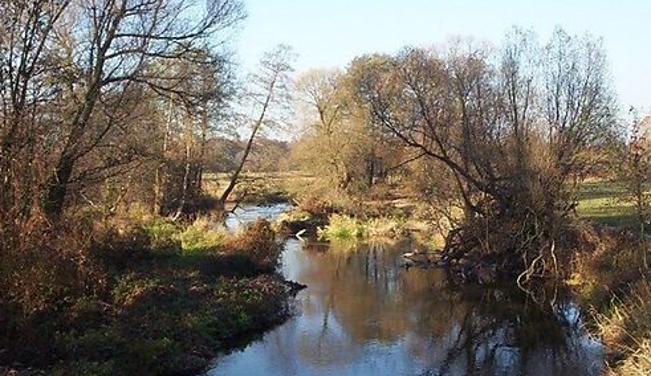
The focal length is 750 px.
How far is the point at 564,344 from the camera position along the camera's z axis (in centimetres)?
1418

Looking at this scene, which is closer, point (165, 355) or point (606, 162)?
point (165, 355)

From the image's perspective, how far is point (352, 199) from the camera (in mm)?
33988

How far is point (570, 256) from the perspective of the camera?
1948 centimetres

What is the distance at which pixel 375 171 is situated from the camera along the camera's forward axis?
34853 millimetres

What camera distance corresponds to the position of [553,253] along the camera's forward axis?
19.5 m

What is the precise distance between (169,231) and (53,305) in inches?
417

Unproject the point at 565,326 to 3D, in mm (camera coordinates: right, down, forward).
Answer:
(5041, 2910, 15603)

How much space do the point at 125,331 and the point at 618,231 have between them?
1364cm

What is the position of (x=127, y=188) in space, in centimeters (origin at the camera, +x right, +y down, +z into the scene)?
(-649, 2, 2471)

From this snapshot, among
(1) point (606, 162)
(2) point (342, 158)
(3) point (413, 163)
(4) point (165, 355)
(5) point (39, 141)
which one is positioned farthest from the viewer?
(2) point (342, 158)

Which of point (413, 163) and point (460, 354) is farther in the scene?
point (413, 163)

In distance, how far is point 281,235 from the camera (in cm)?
3133

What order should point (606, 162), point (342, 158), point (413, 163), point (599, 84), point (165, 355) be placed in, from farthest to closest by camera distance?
point (342, 158)
point (413, 163)
point (599, 84)
point (606, 162)
point (165, 355)

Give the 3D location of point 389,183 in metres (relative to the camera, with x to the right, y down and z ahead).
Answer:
(2.88, -0.21, 33.72)

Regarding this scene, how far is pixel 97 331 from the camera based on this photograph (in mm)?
12677

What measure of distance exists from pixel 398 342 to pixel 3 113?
29.1 feet

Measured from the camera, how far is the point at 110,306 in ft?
46.0

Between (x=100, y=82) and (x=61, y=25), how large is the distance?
1.51 meters

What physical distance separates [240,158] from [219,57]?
15381 millimetres

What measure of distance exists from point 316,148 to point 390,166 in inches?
216

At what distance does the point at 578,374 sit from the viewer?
40.1 ft

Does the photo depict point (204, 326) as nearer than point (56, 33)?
Yes
